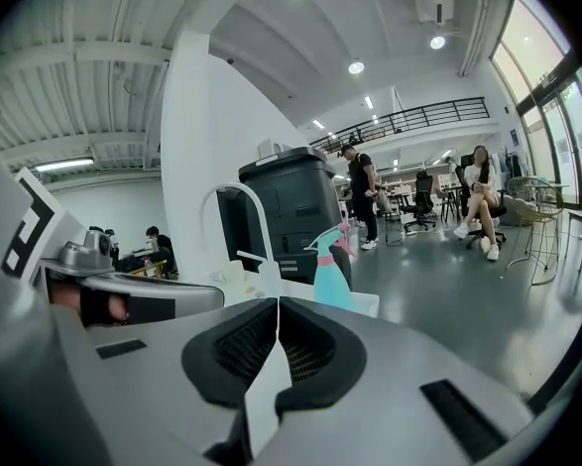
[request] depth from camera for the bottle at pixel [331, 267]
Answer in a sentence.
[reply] I'd estimate 281 mm.
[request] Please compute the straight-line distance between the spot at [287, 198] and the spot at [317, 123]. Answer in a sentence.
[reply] They're about 5933 mm apart.
